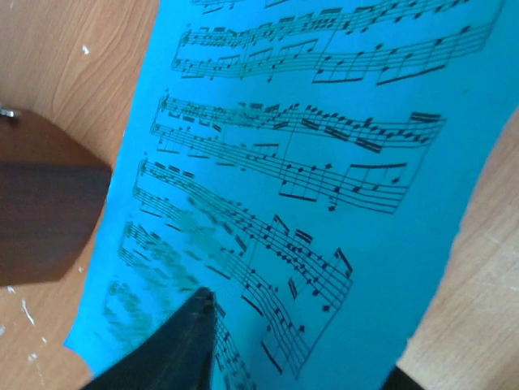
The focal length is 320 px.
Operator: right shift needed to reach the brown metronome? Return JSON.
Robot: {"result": false}
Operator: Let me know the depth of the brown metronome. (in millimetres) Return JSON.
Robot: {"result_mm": 173}
